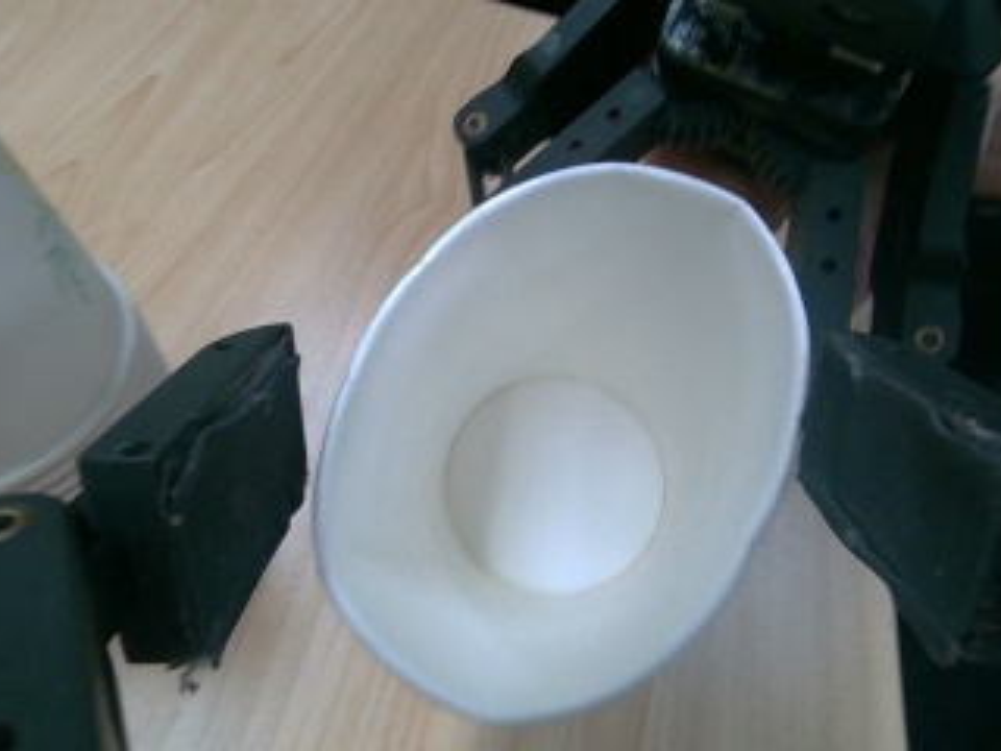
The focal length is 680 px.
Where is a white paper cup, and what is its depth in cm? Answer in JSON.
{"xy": [555, 452], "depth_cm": 12.8}
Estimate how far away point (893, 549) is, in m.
0.083
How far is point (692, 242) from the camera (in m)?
0.103
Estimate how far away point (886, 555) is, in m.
0.084
